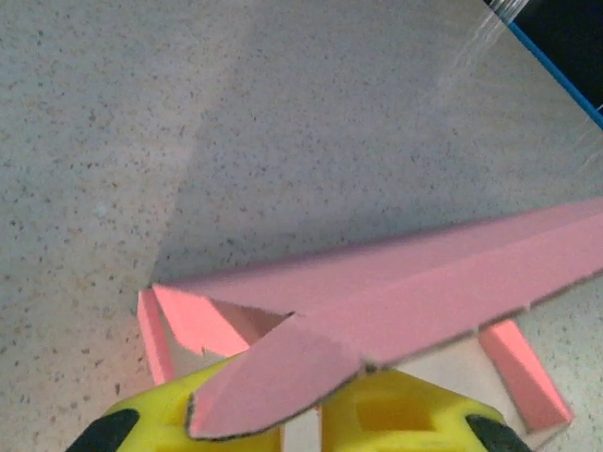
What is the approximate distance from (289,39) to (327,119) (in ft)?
0.354

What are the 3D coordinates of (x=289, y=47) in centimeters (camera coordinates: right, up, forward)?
(-1.1, 16.9, 39.5)

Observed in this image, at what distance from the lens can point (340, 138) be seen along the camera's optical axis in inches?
13.58

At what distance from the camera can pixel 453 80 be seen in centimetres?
49.4

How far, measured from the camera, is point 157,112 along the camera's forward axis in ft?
0.930

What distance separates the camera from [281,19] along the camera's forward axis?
42.1cm

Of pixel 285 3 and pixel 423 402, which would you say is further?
pixel 285 3

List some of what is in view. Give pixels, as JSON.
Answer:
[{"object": "box", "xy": [438, 280]}]

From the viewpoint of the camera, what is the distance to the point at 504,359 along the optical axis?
10.97 inches

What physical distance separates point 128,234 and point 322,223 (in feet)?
0.401

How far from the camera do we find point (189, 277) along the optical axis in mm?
225

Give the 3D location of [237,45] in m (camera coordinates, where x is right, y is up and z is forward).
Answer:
(-0.056, 0.158, 0.364)

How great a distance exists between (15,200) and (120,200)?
0.050 m

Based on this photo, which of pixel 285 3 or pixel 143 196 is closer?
pixel 143 196

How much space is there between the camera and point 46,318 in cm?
18.8

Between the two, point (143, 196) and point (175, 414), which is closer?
point (175, 414)

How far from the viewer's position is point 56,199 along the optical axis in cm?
22.1

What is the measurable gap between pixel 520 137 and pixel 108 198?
0.438m
